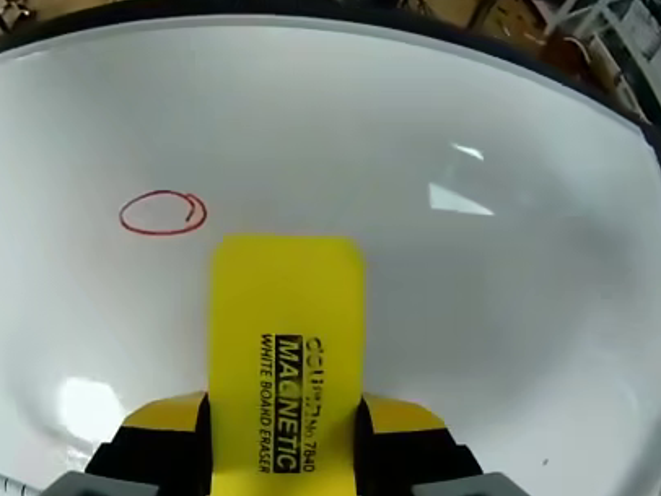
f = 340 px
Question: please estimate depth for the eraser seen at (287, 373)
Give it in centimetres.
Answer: Roughly 9cm from the viewpoint.

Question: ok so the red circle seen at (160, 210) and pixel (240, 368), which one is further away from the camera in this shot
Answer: The farther one is the red circle seen at (160, 210).

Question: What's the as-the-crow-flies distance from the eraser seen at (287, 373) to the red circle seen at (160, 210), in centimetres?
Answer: It comes to 11cm.

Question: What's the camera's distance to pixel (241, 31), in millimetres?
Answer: 198mm.

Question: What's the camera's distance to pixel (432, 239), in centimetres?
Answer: That's 18cm.

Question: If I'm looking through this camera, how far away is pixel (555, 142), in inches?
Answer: I'd estimate 9in.

